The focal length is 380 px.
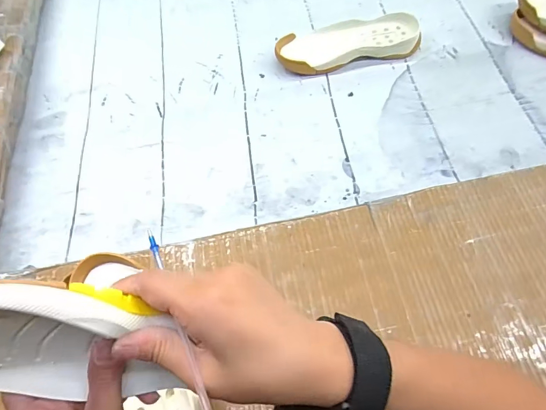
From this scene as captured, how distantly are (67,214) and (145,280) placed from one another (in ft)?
1.311

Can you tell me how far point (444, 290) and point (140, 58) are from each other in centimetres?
60.6

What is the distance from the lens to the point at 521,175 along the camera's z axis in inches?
18.15

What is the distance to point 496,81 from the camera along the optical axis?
1.933 feet

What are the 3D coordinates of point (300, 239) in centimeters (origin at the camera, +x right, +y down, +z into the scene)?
(3.1, 3.9, 44.6)

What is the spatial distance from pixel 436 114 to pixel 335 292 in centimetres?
32.0

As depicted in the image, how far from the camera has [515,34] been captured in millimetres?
640

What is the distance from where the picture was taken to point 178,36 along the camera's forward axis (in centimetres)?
70.1

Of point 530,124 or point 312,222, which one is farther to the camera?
point 530,124

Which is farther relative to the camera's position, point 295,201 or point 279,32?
point 279,32

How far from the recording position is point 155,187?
54.4 centimetres

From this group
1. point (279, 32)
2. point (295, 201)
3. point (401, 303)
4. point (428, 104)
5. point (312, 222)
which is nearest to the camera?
point (401, 303)

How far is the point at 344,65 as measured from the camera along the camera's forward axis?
625 millimetres

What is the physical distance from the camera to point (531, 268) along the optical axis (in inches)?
16.21

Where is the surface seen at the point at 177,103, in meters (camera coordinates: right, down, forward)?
(-0.154, -0.164, 0.620)

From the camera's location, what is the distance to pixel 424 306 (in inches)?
15.71

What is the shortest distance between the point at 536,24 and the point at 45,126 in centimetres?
80.8

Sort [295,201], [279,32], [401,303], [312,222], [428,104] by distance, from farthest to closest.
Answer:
1. [279,32]
2. [428,104]
3. [295,201]
4. [312,222]
5. [401,303]

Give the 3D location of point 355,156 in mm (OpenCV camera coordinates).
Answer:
(115, -67, 538)

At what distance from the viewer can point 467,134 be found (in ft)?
1.783

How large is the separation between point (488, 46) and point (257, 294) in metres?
0.632

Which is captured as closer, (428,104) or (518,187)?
(518,187)

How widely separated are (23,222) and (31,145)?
144mm
